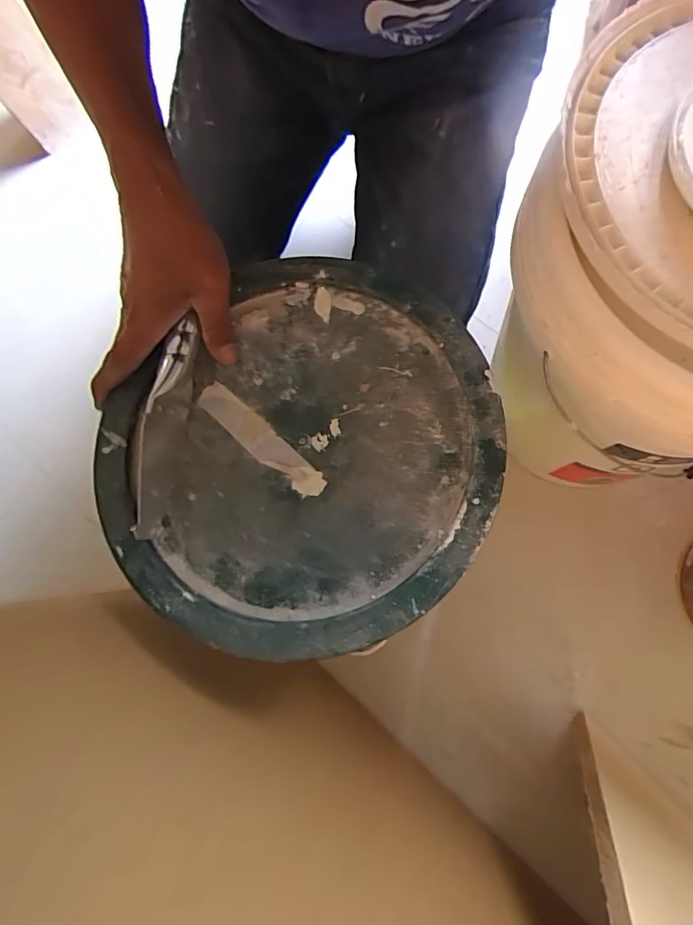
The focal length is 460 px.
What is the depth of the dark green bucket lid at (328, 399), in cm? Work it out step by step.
Edge pixels: (94, 459), (506, 459)
Physical size ≈ 30.8 cm
Size in the image = 506 - 94 = 412 px
Distance = focal length · physical size / size in the image = 460 · 30.8 / 412 = 34.4 cm
